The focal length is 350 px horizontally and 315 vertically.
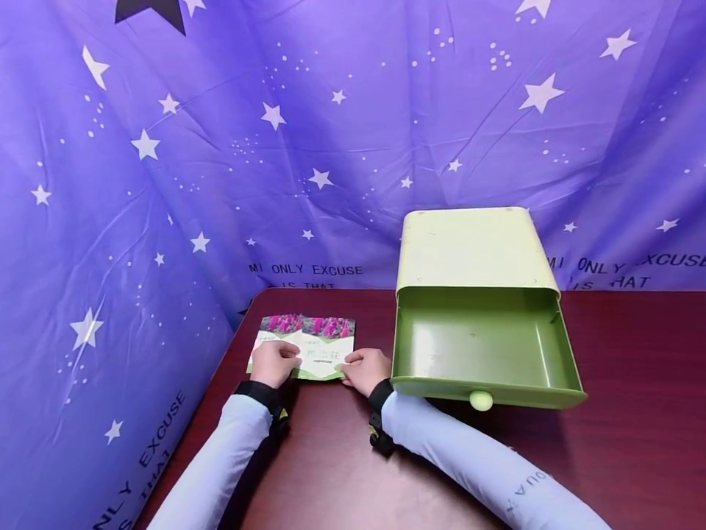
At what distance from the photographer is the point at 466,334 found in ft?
1.535

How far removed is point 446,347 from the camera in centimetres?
45.7

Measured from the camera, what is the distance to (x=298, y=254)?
75.7cm

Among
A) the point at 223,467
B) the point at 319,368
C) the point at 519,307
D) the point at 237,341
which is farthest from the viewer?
the point at 237,341

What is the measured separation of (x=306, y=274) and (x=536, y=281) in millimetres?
488

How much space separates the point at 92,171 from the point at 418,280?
1.365 ft

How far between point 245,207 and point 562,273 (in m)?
0.642

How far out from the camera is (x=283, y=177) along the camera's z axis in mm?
638

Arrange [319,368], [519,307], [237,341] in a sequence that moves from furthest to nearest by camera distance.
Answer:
[237,341] > [319,368] > [519,307]

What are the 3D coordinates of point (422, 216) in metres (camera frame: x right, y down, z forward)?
(0.113, -0.088, 0.571)

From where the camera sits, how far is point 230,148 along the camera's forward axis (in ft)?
2.024

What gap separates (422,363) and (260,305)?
0.461 m

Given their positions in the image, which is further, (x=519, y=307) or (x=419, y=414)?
(x=519, y=307)

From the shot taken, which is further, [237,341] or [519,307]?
[237,341]

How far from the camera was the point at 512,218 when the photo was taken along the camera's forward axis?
537 millimetres

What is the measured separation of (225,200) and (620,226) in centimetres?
70.5

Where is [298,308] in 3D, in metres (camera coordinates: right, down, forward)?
(-0.124, 0.109, 0.782)

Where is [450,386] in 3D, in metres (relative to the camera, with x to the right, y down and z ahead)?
(0.108, 0.151, 0.391)

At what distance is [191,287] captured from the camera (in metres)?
0.570

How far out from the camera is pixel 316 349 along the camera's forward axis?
2.106 ft

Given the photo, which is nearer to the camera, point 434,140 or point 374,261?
point 434,140

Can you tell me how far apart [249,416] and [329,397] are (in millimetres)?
161

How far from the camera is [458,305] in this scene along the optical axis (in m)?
0.504
